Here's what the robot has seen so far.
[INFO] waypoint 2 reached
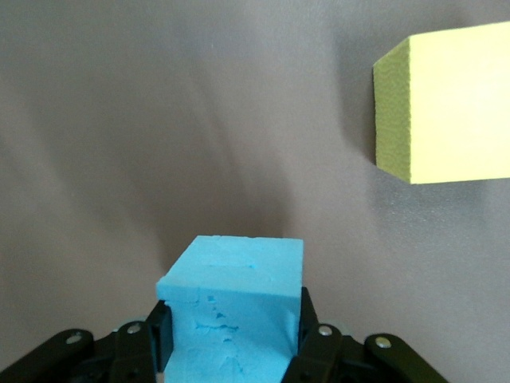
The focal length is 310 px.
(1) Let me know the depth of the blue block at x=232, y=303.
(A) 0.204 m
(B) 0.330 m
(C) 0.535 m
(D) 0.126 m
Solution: D
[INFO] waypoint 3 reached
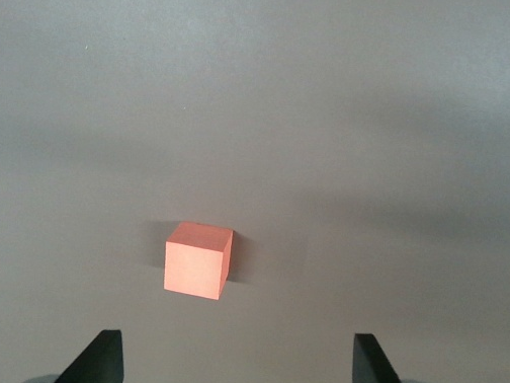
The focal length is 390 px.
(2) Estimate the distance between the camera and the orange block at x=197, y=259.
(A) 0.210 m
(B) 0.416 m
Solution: B
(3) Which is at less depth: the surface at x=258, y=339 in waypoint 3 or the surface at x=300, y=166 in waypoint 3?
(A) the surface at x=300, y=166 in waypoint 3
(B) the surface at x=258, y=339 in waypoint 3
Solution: A
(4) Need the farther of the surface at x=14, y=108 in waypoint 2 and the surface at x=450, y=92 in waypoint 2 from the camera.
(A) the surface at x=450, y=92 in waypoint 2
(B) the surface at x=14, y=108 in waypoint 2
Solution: B
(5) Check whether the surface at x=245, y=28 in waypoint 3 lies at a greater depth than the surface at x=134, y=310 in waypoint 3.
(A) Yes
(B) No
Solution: B
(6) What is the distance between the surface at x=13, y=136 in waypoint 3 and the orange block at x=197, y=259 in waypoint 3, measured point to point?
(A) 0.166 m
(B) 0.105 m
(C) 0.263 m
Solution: C
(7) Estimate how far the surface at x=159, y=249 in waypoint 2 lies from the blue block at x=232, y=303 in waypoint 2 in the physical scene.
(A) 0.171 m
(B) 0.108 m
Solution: B
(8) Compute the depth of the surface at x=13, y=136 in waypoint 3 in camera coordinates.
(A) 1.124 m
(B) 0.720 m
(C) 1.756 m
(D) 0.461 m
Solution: D
